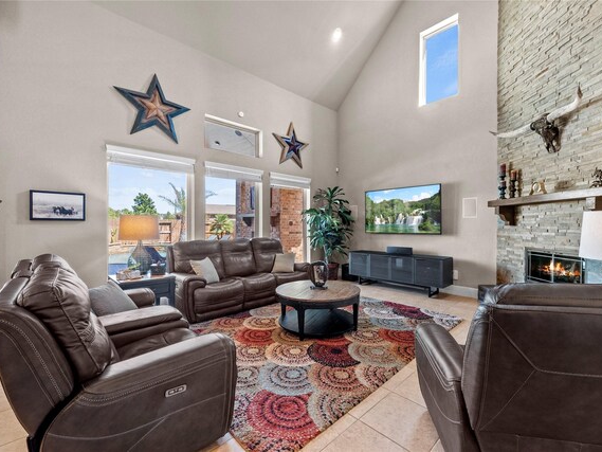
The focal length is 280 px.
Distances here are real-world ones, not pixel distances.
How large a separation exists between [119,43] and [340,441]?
4.87 metres

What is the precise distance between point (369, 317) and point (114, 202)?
3628mm

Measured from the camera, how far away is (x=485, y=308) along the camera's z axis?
0.92m

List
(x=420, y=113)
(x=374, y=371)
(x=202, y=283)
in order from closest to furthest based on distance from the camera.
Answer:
(x=374, y=371)
(x=202, y=283)
(x=420, y=113)

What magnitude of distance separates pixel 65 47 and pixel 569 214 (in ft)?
19.6

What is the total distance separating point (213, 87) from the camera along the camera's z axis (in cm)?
457

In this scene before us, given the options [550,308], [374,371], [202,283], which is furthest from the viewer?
[202,283]

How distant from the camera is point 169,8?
376 centimetres

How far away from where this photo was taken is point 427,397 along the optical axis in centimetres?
150

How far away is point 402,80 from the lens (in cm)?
530

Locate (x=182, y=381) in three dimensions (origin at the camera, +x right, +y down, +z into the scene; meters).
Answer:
(-0.54, 0.72, 1.31)

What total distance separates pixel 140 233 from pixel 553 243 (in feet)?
15.6

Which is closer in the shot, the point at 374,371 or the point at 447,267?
the point at 374,371

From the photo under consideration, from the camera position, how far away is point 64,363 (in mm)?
1090

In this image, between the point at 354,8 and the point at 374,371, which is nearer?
the point at 374,371

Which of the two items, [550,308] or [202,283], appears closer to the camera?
[550,308]

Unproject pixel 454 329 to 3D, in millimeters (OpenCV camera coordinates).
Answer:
(1740, 1172, 3081)

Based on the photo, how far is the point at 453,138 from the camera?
15.2 feet

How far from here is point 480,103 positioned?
14.1 ft

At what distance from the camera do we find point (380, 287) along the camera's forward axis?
5.10 meters

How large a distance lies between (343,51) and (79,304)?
585 centimetres

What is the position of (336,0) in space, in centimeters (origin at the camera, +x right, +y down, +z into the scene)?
(59, -363, 446)

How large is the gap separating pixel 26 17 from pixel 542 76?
5.85 meters
